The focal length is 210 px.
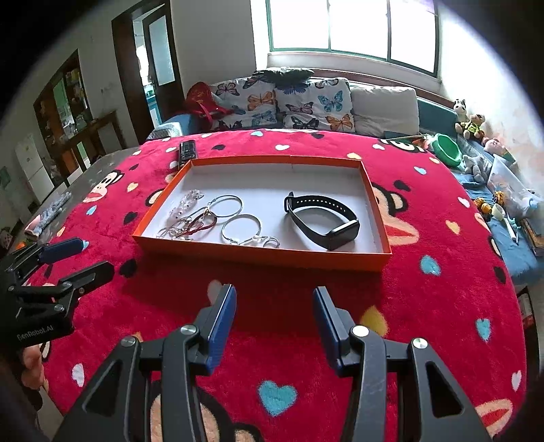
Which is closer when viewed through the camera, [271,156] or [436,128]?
[271,156]

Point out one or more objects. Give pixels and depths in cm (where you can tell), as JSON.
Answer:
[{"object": "orange-rimmed tray", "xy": [261, 255], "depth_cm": 20.4}, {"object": "small ring", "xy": [272, 242]}, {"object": "black remote control", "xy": [188, 151], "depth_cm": 41.4}, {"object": "plastic box", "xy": [503, 183]}, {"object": "black wristband", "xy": [323, 217], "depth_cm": 25.9}, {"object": "crystal bead bracelet", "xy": [189, 201]}]

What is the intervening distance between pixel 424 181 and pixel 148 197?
1.733 feet

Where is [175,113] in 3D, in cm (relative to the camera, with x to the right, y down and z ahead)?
(-82.8, -103.8, 142.2)

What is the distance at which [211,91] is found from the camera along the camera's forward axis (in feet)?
4.566

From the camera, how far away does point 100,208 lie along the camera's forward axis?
0.331m

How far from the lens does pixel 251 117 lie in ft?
4.884

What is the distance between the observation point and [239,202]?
0.292m

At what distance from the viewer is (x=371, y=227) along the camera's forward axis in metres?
0.241

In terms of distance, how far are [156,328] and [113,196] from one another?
350mm

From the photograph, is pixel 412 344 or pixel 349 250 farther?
pixel 349 250

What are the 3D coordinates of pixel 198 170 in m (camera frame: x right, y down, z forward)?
(-0.138, -0.119, 0.355)

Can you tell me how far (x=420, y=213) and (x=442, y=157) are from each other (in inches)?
49.89

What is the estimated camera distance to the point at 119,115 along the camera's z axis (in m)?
1.785

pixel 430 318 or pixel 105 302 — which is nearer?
pixel 430 318

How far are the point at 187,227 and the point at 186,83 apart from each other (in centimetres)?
209.6

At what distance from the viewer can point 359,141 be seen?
0.434 m

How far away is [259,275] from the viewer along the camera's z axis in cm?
21.2
